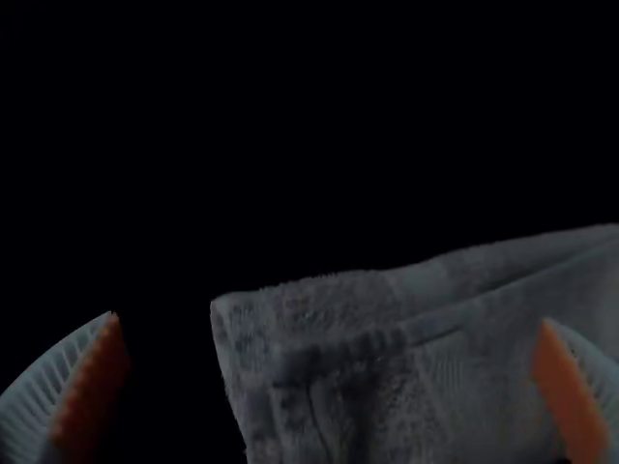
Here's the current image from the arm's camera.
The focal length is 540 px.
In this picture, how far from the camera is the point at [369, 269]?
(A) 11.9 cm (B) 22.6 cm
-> (B)
